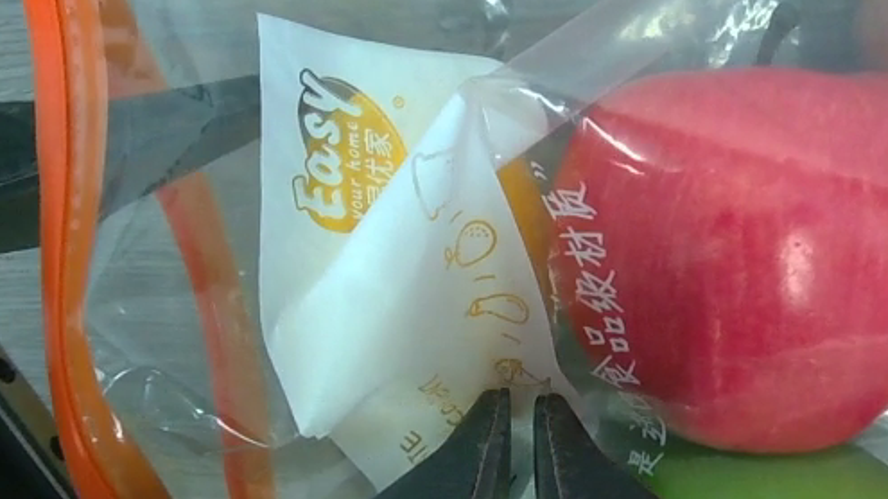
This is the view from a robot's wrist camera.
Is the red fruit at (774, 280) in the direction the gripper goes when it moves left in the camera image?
no

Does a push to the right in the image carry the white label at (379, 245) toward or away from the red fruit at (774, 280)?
toward

